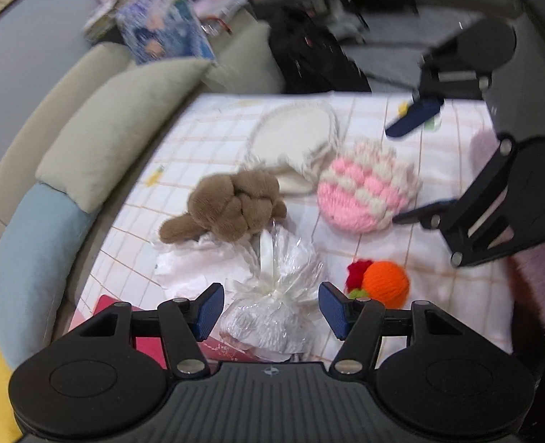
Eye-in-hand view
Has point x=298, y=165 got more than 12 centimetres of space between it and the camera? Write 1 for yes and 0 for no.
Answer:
1
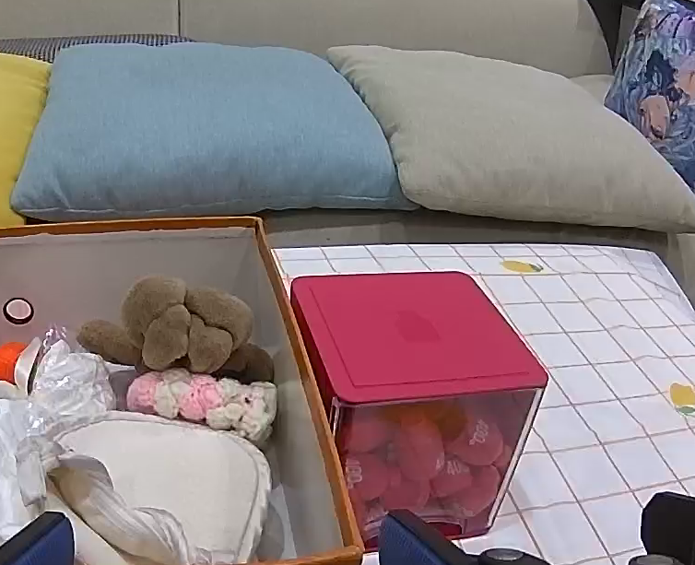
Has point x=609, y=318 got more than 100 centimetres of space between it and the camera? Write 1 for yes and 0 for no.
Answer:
0
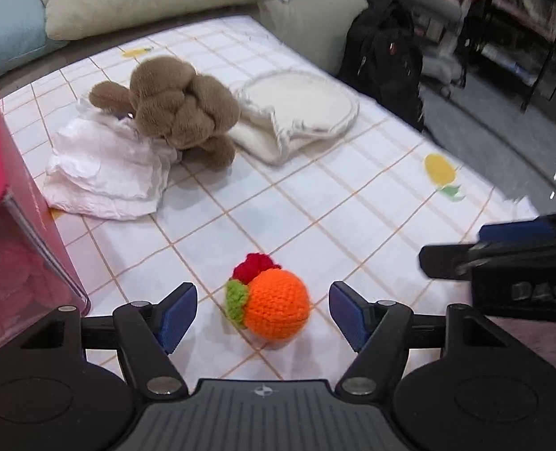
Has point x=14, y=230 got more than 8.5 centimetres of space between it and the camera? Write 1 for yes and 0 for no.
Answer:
1
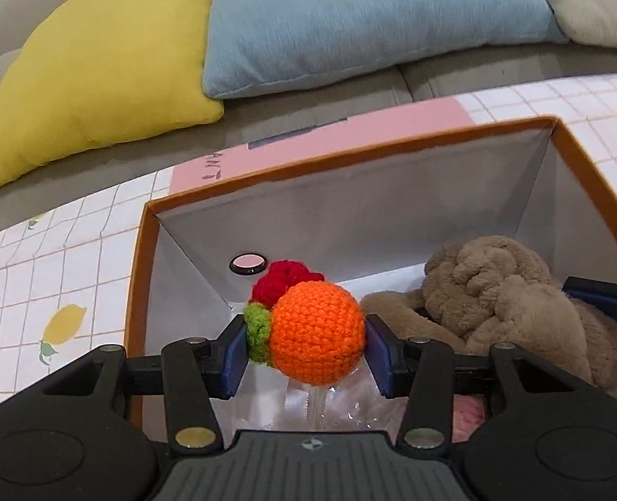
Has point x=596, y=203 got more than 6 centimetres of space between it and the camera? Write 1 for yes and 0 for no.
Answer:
1
